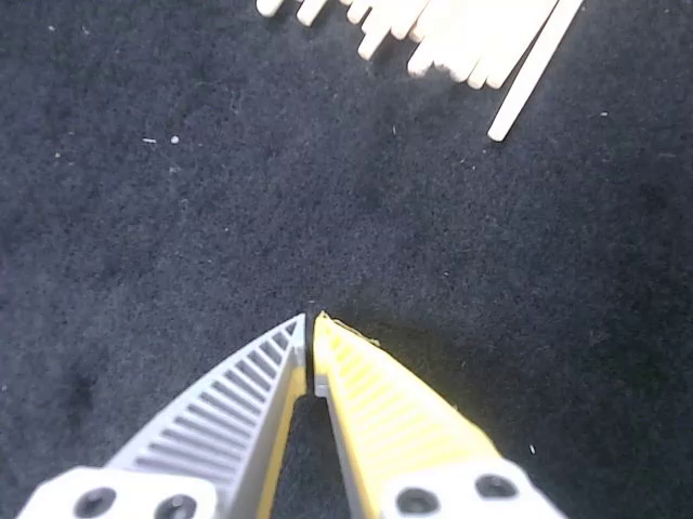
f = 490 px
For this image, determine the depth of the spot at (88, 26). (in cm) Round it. 15 cm
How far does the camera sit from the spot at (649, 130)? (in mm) 139 mm
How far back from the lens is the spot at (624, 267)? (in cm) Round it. 14 cm
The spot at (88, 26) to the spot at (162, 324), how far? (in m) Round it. 0.09 m
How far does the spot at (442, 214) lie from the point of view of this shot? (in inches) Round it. 5 in
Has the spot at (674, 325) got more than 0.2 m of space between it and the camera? no
